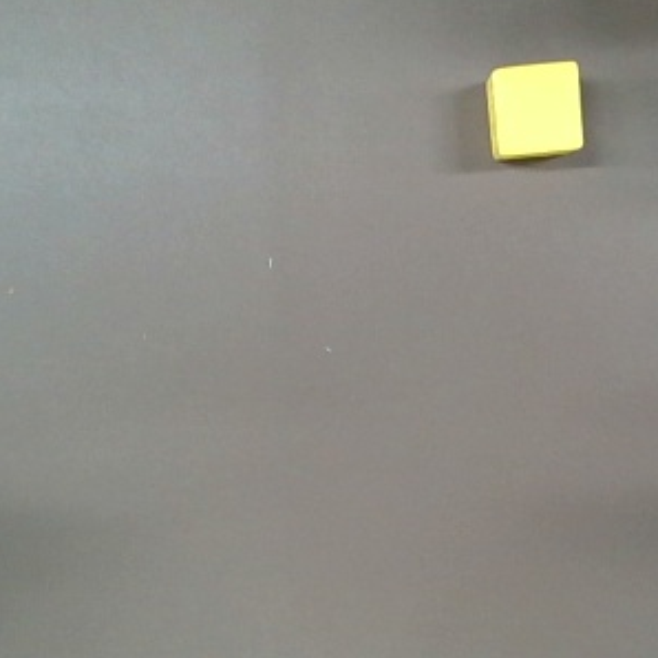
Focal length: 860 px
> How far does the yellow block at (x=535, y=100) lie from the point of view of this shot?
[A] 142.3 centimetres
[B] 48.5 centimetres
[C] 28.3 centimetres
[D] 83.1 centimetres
[B]
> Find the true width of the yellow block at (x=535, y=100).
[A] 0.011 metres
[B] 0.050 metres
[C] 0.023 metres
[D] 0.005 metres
[B]
